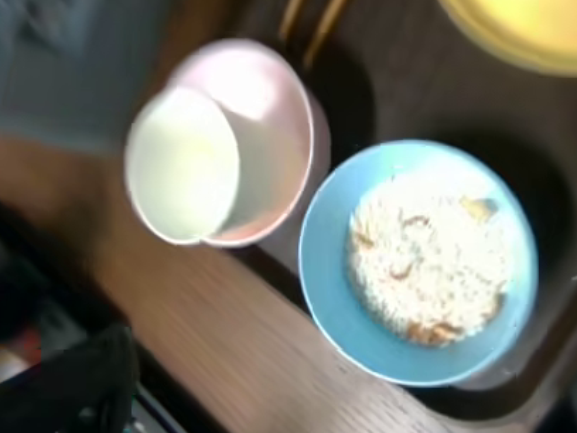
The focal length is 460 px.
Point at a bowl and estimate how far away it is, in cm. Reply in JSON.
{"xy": [412, 365], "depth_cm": 23.3}
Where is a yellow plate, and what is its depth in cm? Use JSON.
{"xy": [522, 12], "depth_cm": 24.4}
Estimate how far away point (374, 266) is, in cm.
26.7
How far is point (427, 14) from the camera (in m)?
0.268
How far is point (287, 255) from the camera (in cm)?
30.5
